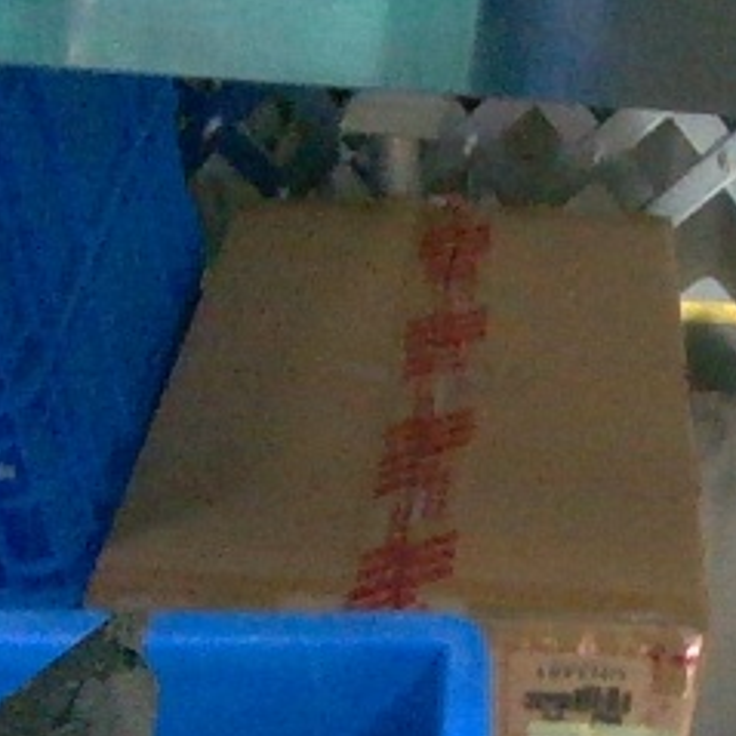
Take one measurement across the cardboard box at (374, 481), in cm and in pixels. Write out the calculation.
Real size ≈ 37.1 cm
Endpoints: (140, 463), (696, 506)
Size in the image = √((696 − 140)² + (506 − 463)²) = 558 px
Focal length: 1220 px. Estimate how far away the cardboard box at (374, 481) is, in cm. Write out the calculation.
Depth = focal length × real size ÷ size in the image = 1220 × 37.1 ÷ 558 = 81.1 cm
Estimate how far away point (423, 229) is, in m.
1.025
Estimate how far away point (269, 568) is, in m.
0.754
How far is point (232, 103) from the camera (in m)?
1.078
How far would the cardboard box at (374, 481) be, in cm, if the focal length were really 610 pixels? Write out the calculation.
Depth = focal length × real size ÷ size in the image = 610 × 37.1 ÷ 558 = 40.6 cm
